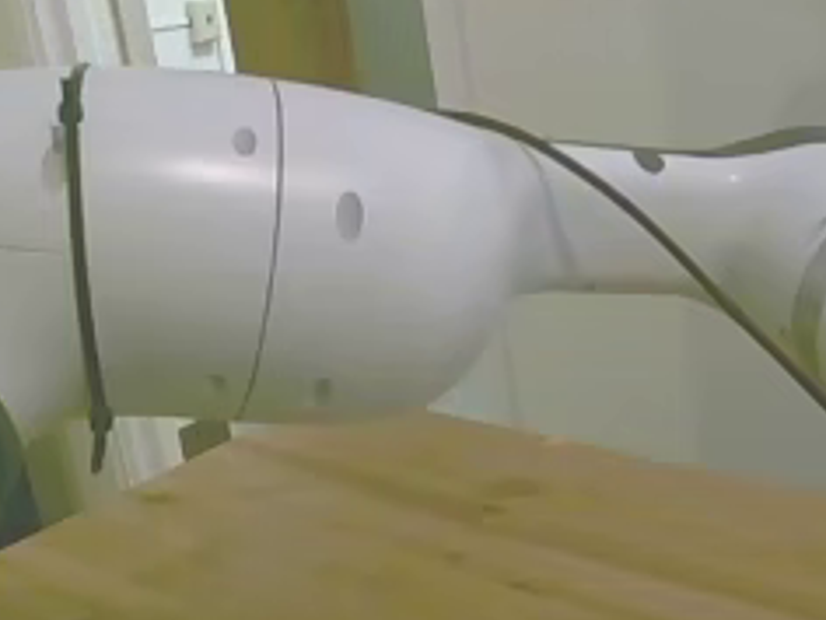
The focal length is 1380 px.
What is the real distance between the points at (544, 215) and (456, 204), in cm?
11.7
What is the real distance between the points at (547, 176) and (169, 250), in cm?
18.4
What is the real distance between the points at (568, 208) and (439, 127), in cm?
11.1
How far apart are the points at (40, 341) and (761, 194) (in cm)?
30.3
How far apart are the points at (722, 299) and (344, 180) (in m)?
0.23
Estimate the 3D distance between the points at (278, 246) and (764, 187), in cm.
24.8
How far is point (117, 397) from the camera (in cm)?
40.4
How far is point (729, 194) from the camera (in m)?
0.58
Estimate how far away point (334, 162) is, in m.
0.40
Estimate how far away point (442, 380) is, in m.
0.44
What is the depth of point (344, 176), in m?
0.40
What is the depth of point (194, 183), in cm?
38.7
